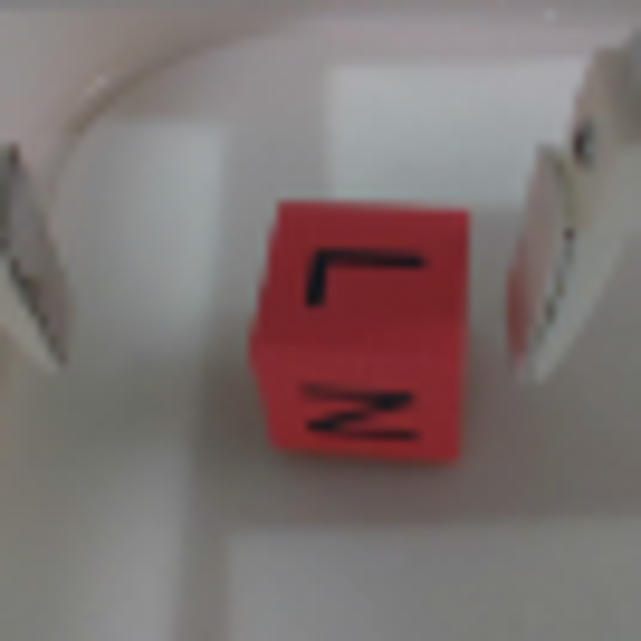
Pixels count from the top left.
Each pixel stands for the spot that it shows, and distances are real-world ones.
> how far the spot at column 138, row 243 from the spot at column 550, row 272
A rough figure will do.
10 centimetres
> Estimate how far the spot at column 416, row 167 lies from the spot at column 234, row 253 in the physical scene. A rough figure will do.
5 centimetres
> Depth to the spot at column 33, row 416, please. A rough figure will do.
20 centimetres
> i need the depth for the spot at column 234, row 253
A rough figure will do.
22 centimetres
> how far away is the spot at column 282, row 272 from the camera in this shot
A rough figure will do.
17 centimetres
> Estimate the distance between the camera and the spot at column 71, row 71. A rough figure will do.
25 centimetres
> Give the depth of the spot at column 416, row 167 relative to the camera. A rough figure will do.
23 centimetres
